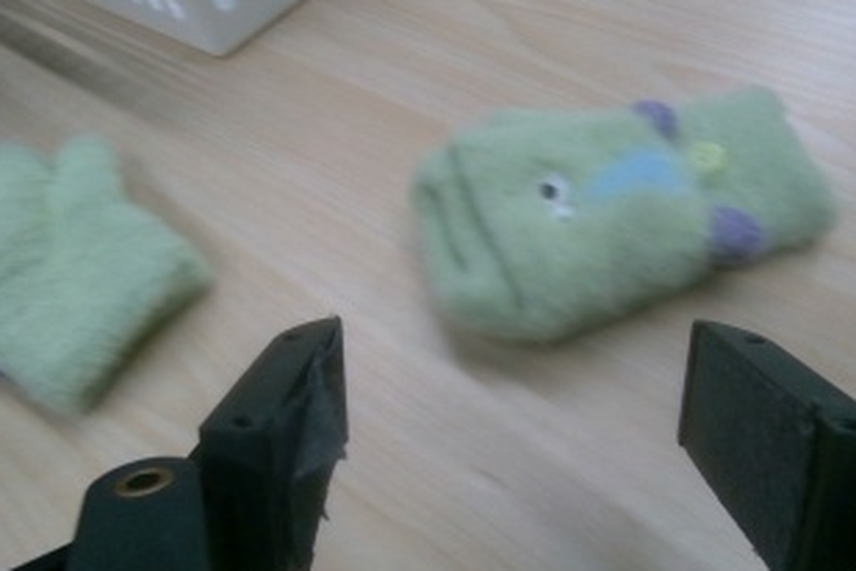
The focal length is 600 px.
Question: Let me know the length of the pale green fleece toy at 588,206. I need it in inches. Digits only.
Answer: 4

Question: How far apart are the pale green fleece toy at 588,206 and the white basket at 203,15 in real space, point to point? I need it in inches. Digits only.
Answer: 7

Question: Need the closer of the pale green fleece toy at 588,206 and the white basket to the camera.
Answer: pale green fleece toy

